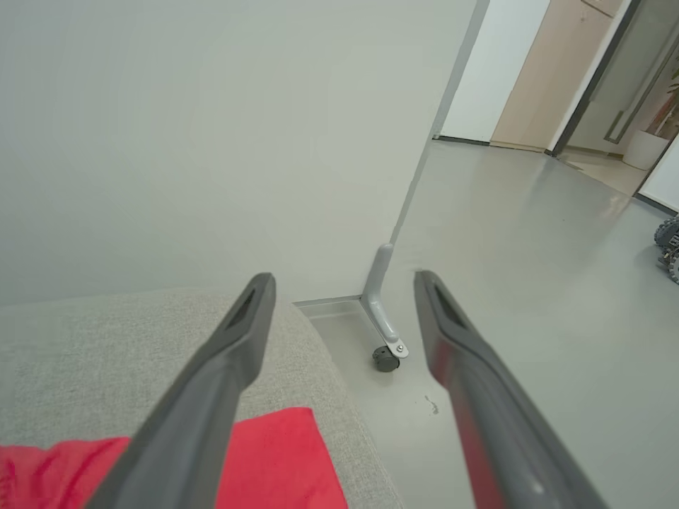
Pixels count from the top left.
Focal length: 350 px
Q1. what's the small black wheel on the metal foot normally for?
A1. rolling the stand around

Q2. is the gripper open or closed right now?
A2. open

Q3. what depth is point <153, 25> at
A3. The depth is 442 mm.

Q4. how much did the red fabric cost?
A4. Can't tell the price of the red fabric from a photo.

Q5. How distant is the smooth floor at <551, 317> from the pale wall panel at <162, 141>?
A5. It's about 1359 mm.

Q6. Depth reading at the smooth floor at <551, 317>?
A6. Maybe 1287 mm.

